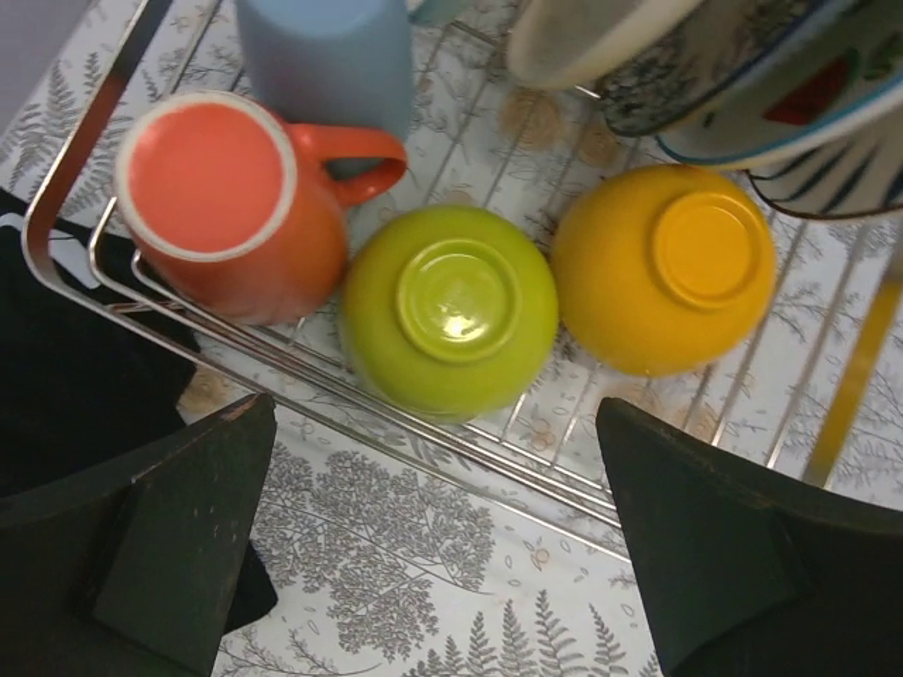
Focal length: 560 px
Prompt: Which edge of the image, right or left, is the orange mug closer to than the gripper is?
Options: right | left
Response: left

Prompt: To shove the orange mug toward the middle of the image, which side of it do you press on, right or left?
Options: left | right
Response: left

